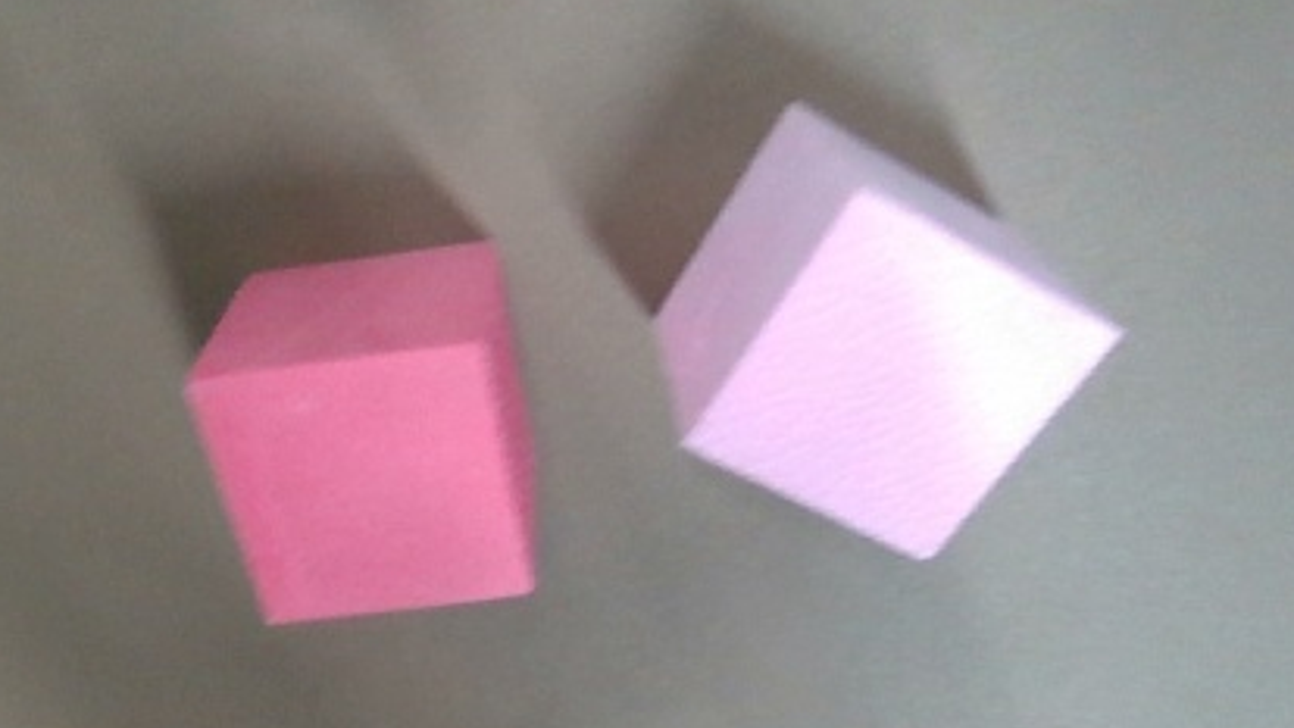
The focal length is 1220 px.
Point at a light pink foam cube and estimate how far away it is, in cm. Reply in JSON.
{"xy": [889, 332], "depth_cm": 22.5}
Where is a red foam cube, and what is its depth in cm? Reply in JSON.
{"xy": [367, 435], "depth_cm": 24.4}
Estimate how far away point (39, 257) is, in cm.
28.7
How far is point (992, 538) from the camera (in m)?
0.325
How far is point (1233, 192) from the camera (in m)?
0.277
